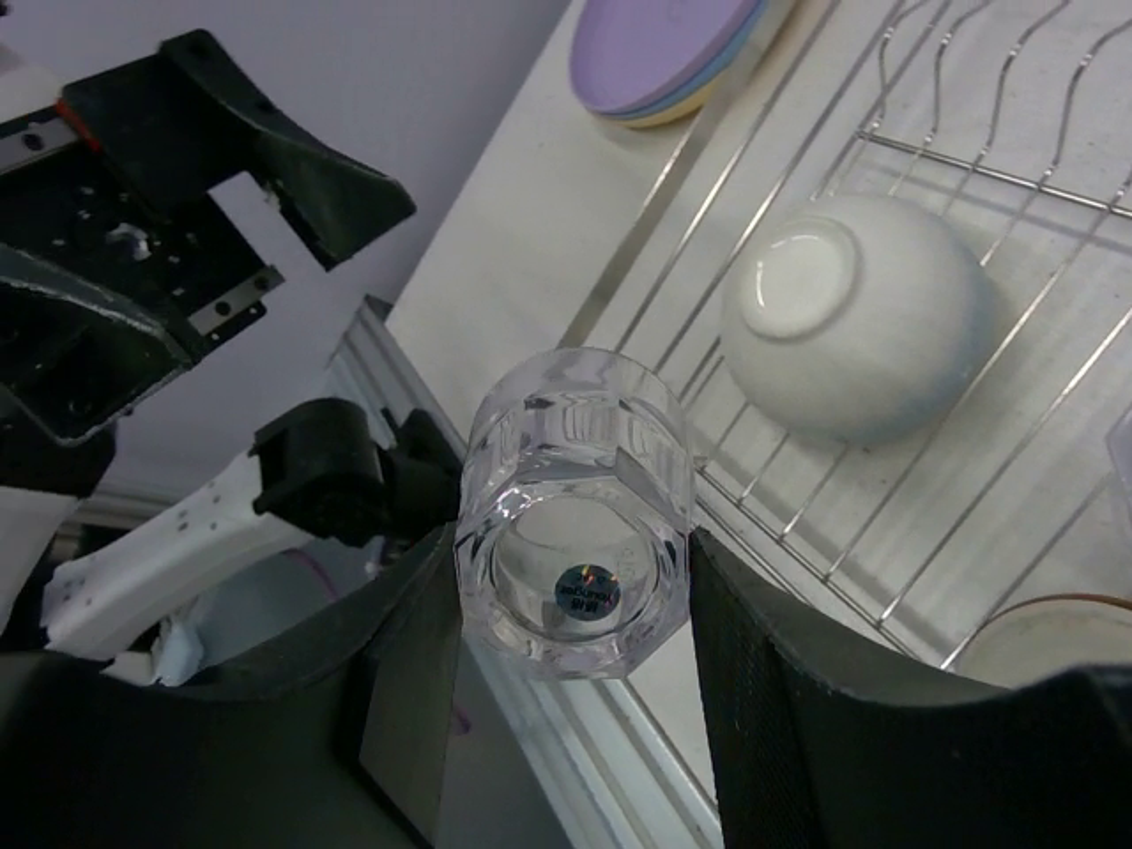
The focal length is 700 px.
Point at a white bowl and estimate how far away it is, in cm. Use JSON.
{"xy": [858, 308], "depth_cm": 27.5}
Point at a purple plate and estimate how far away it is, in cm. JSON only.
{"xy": [639, 48], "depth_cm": 51.0}
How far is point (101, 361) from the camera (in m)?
0.206
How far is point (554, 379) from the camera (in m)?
0.161
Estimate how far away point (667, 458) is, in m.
0.147
